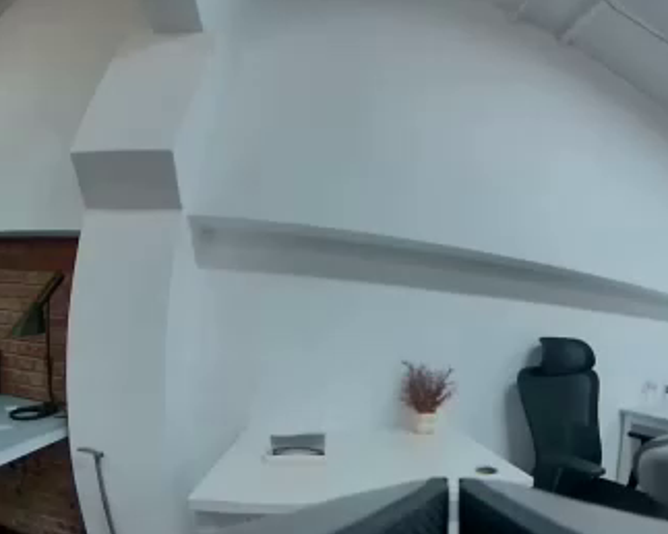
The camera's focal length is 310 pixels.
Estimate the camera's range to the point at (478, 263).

About 1.30 metres.

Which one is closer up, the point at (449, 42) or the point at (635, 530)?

The point at (635, 530).

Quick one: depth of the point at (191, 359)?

About 1.17 metres.

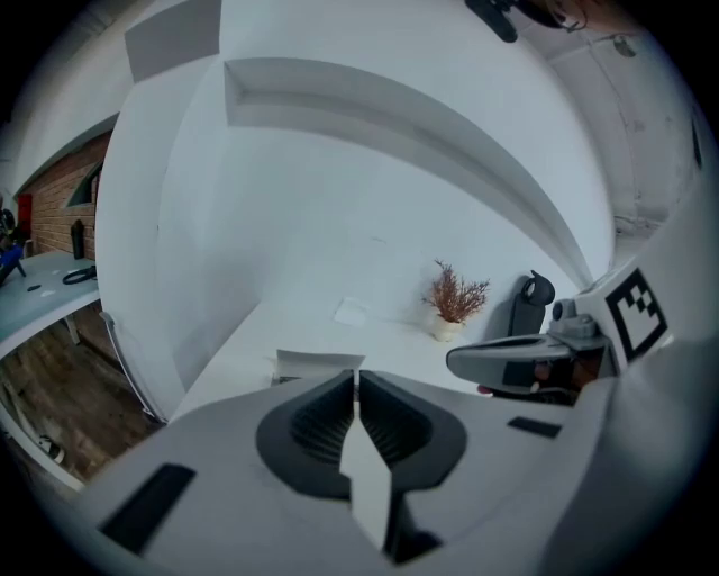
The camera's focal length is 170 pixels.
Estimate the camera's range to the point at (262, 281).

About 0.51 metres.

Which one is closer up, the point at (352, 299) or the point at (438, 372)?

The point at (438, 372).

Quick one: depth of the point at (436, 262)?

About 0.61 metres.

